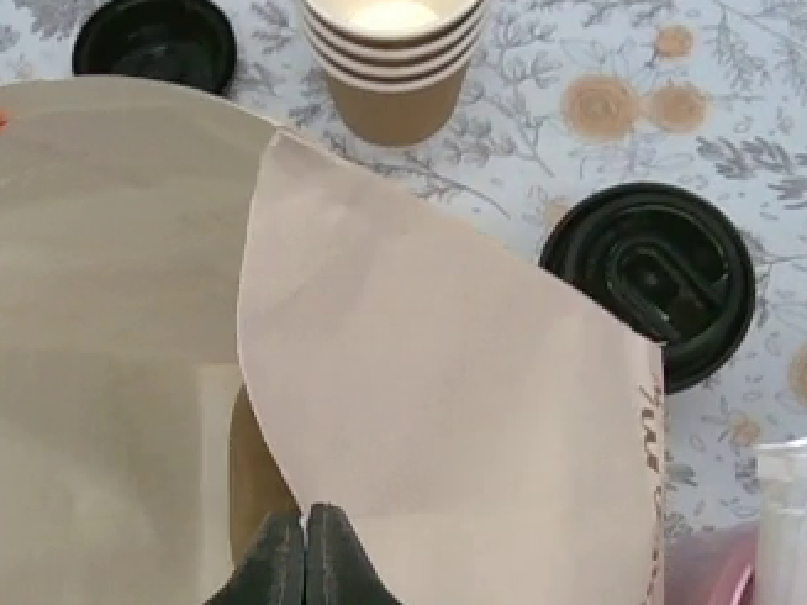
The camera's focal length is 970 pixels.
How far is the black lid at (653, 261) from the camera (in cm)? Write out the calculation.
True size: about 8.4 cm
Opposite edges: (590, 198), (737, 345)
Size in the image = sqrt((737 - 590)^2 + (345 - 198)^2) = 208 px
Depth = focal length * true size / size in the image = 970 * 8.4 / 208 = 39.2 cm
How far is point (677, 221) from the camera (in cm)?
39.3
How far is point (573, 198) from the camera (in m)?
0.51
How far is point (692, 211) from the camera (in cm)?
39.3
